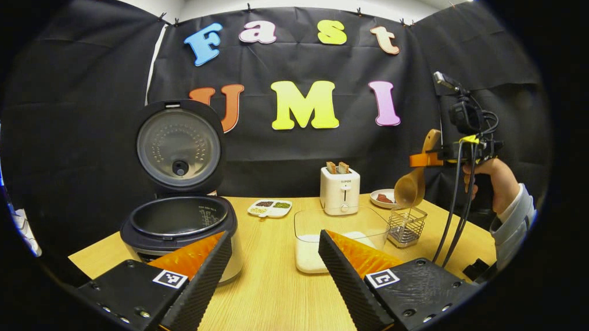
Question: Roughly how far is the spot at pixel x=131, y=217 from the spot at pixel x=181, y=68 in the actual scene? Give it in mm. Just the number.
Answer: 1028

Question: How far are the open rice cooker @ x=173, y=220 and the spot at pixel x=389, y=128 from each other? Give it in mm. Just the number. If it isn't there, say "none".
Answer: 1014

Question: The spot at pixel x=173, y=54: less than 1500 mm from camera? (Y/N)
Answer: Y

